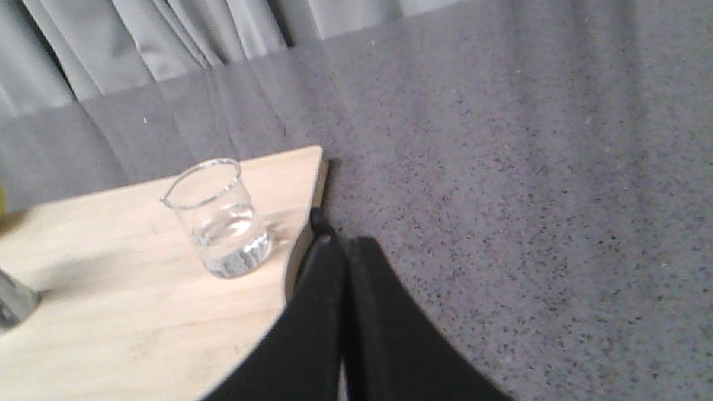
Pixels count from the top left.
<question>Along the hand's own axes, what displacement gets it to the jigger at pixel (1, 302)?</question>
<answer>My fingers reach the jigger at pixel (1, 302) once I move 0.224 meters to the left, 0.169 meters down and 0.218 meters forward.</answer>
